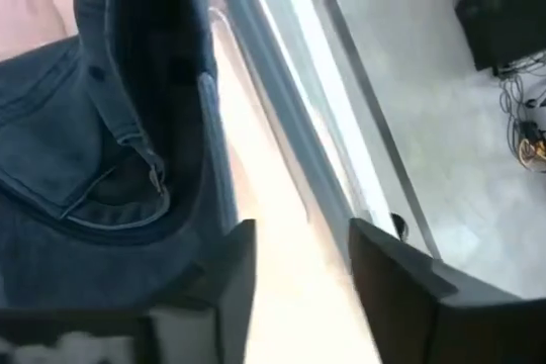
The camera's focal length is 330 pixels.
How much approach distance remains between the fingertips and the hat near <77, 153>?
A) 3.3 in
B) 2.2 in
A

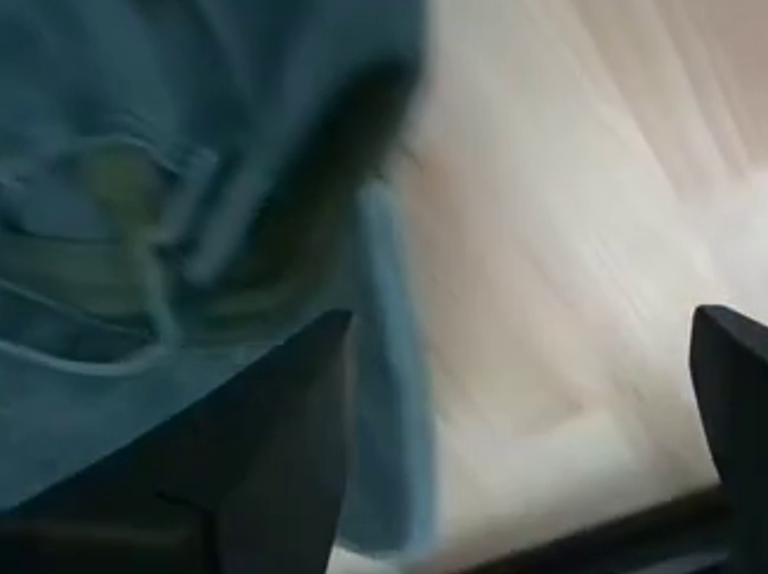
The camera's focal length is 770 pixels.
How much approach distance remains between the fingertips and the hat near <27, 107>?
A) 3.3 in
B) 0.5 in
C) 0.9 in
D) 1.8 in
A

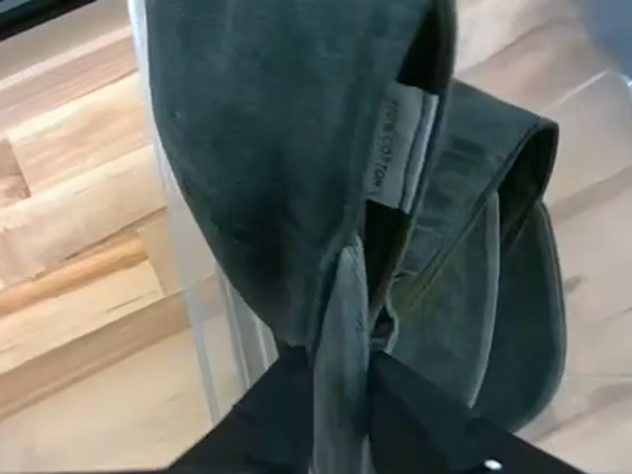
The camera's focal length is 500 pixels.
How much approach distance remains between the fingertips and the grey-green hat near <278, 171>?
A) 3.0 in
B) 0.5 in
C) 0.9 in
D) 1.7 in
B

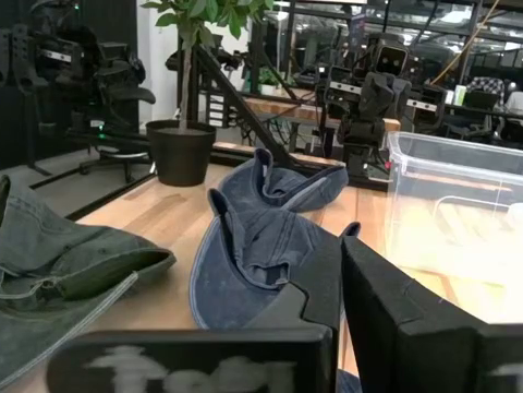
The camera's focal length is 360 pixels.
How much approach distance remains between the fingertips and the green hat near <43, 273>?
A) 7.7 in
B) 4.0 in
A

